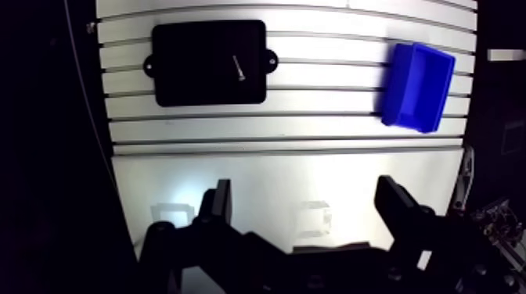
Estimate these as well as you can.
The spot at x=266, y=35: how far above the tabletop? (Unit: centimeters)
1.9
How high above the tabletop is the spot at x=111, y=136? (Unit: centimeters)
0.0
